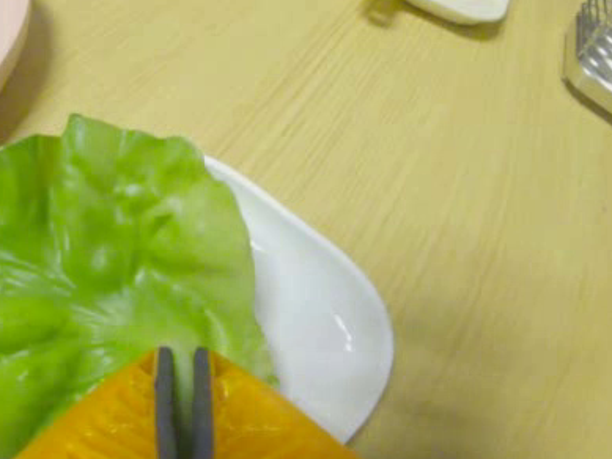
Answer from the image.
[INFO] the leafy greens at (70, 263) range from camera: 5.9 inches
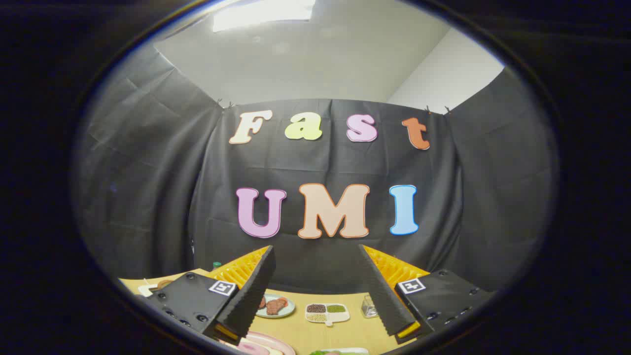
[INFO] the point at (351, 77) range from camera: 74.0 inches
